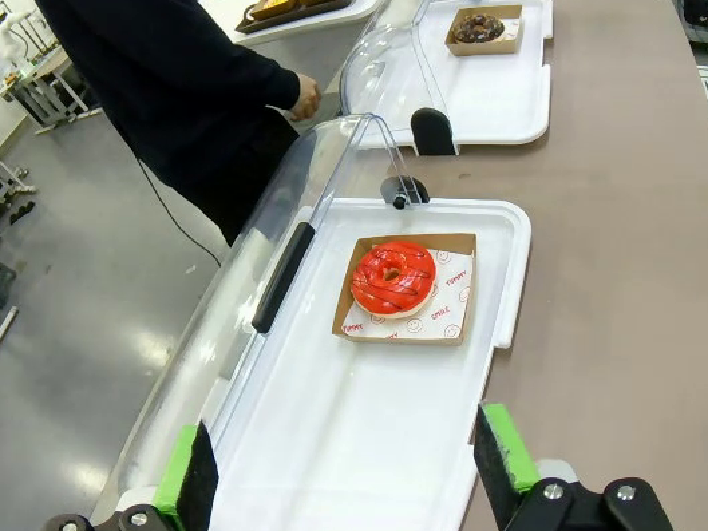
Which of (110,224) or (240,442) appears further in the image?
(110,224)

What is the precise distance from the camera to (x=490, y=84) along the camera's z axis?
70.4 cm

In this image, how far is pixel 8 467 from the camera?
5.873ft

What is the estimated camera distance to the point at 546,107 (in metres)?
0.607

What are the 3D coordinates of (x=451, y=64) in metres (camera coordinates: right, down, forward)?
(0.169, -0.343, 0.772)

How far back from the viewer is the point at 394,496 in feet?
1.332

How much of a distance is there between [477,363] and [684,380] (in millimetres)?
210

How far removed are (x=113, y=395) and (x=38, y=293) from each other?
119.9cm

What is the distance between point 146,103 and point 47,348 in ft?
6.999

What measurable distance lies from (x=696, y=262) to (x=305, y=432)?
18.01 inches

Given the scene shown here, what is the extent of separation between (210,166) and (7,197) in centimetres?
422.4

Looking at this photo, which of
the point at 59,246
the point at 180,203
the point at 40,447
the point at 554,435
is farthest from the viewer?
the point at 59,246

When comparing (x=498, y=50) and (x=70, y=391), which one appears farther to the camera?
(x=70, y=391)

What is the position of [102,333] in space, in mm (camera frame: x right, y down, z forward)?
(-1203, 324, 2091)

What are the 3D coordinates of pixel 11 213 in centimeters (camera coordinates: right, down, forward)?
(-296.2, -47.3, 345.2)

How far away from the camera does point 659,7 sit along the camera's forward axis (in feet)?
2.324

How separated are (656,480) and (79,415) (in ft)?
7.096

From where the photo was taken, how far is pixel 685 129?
53.6 cm

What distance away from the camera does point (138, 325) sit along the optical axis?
2.032m

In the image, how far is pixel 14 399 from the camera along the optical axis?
205.6 centimetres

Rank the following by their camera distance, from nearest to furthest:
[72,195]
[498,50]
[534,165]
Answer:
[534,165]
[498,50]
[72,195]

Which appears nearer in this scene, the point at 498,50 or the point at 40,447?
the point at 498,50

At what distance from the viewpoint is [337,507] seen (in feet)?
1.361
